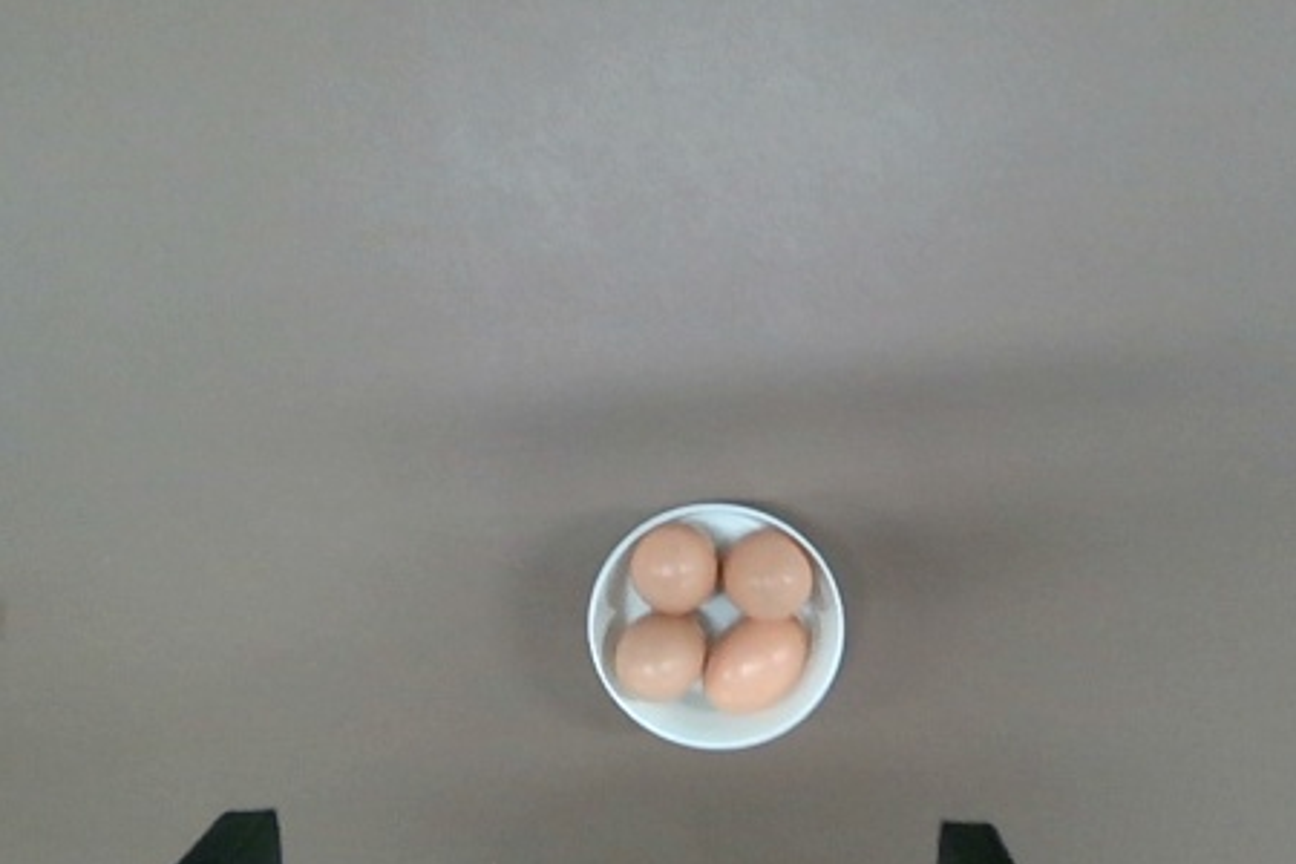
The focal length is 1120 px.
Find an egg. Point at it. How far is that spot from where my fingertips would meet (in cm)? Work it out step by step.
Where the fingertips would meet: pixel (619, 842), depth ≈ 16.4 cm
Egg: pixel (758, 660), depth ≈ 51.3 cm
Ahead = object depth - fingertip depth = 51.3 - 16.4 = 34.9 cm
Right of the fingertips ≈ 4.1 cm
Down from the fingertips ≈ 4.3 cm
Straight-line distance = √(ahead² + right² + down²) = √(34.9² + 4.1² + 4.3²) = 35.4 cm
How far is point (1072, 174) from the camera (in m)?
0.524
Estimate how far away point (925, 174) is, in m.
0.526
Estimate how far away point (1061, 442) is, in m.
0.545
